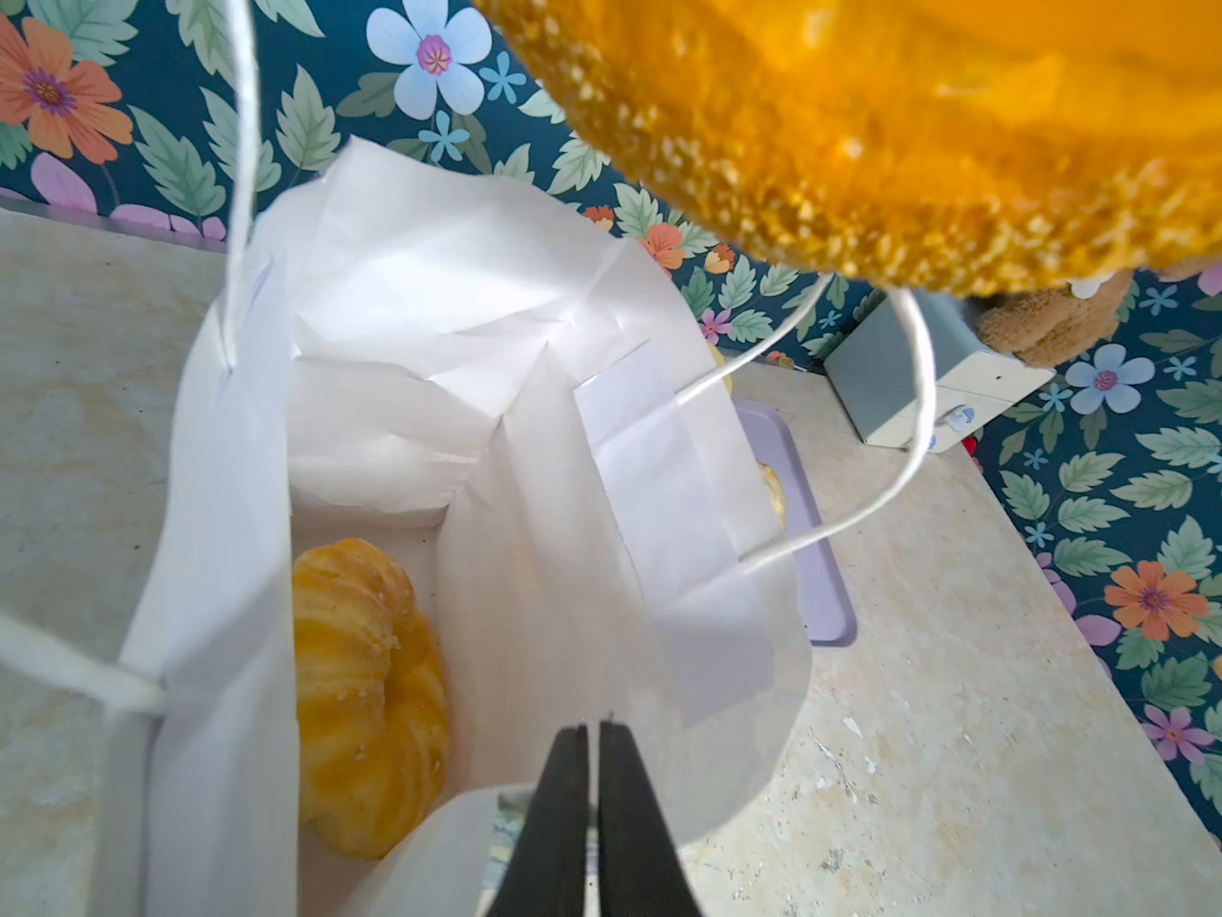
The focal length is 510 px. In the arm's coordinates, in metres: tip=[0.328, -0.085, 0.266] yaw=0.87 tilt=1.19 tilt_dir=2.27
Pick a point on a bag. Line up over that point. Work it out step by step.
Bag: pixel (446, 277)
Spot straight below the gripper: (420, 855)
Offset right in the picture ~ -0.051 m (measured in the arm's xy plane; from this camera angle, the point appears right of the landing spot)
Offset up in the picture ~ 0.133 m
Picture right, in the arm's axes = (cos(yaw), sin(yaw)) = (cos(0.87), sin(0.87)) = (0.645, 0.764)
Picture up, in the arm's axes = (-sin(yaw), cos(yaw)) = (-0.764, 0.645)
Move = offset right * picture right + offset up * picture up = -0.051 * (0.645, 0.764) + 0.133 * (-0.764, 0.645) = (-0.135, 0.047) m
Goal = tip + move = (0.328, -0.085) + (-0.135, 0.047) = (0.193, -0.038) m
Distance to move = sqrt((-0.135)**2 + 0.047**2) = 0.143 m
Lined up before moving (within 0.02 m)? 0.143 >= 0.02, so no
